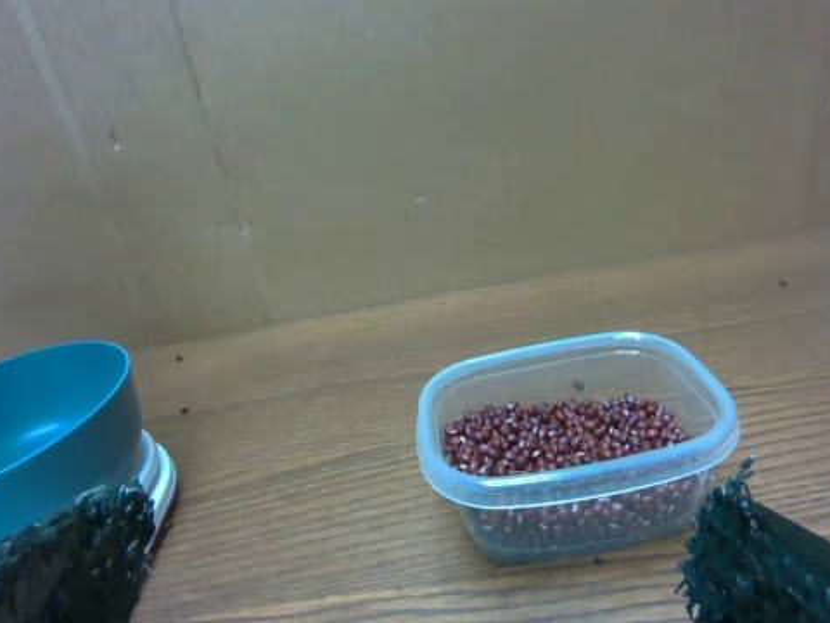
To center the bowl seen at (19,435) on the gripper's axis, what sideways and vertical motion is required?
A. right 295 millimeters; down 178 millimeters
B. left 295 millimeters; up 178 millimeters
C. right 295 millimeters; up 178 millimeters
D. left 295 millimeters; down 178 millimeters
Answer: D.
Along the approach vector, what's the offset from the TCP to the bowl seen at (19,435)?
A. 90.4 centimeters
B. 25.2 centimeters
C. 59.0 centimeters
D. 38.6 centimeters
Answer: B.
